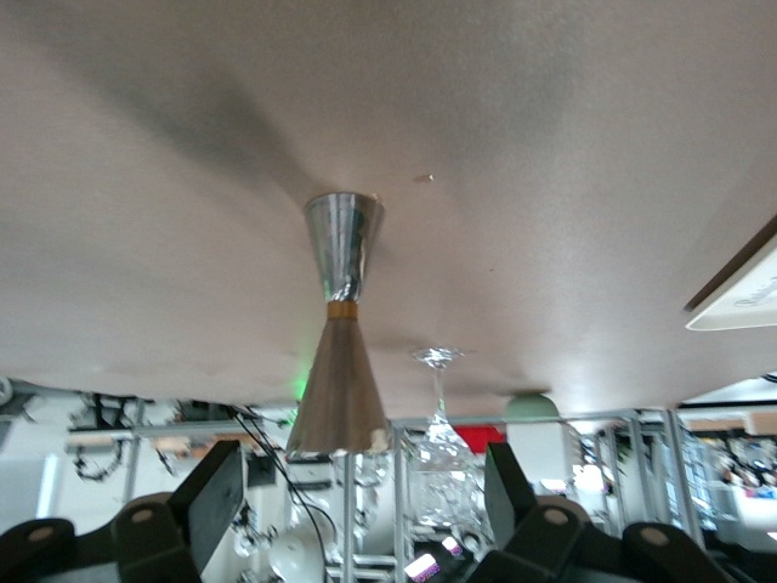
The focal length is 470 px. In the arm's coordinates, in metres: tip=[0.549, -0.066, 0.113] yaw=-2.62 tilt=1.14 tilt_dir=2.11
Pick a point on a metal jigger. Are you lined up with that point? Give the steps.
Metal jigger: pixel (341, 418)
Going straight down, the gripper lands at: (357, 174)
Gap right in the picture ~ -0.009 m
Gap up in the picture ~ -0.014 m
Picture right, in the arm's axes = (cos(yaw), sin(yaw)) = (cos(-2.62), sin(-2.62)) = (-0.867, -0.498)
Picture up, in the arm's axes = (-sin(yaw), cos(yaw)) = (0.498, -0.867)
Move = gap right * picture right + gap up * picture up = -0.009 * (-0.867, -0.498) + (-0.014) * (0.498, -0.867) = (0.001, 0.017) m
Target = tip + move = (0.549, -0.066) + (0.001, 0.017) = (0.550, -0.049) m
Distance to move = sqrt(0.001**2 + 0.017**2) = 0.017 m
Lined up (within 0.02 m)? 0.017 < 0.02, so yes
